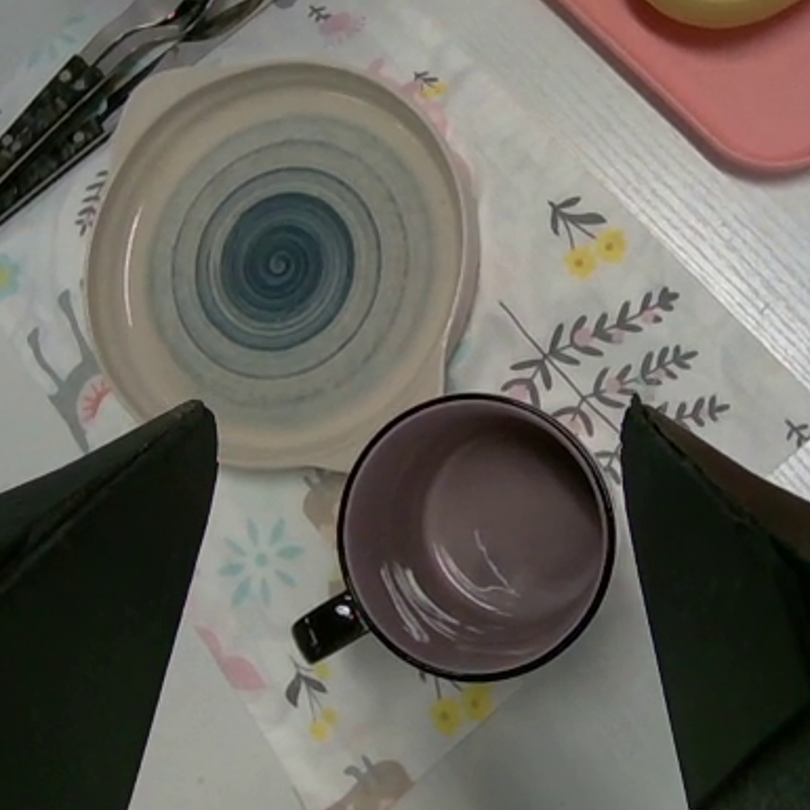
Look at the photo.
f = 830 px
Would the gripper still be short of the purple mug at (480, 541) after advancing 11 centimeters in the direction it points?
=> no
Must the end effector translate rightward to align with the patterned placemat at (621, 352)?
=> yes
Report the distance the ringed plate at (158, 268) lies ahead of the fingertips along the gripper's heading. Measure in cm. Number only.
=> 18.9
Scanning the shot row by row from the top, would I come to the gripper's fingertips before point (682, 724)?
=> yes
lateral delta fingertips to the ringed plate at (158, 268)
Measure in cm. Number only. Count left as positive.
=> 13.5
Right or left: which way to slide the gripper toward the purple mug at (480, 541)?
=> right
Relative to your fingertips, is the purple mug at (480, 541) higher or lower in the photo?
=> lower
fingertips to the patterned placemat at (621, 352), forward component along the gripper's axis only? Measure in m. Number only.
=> 0.127
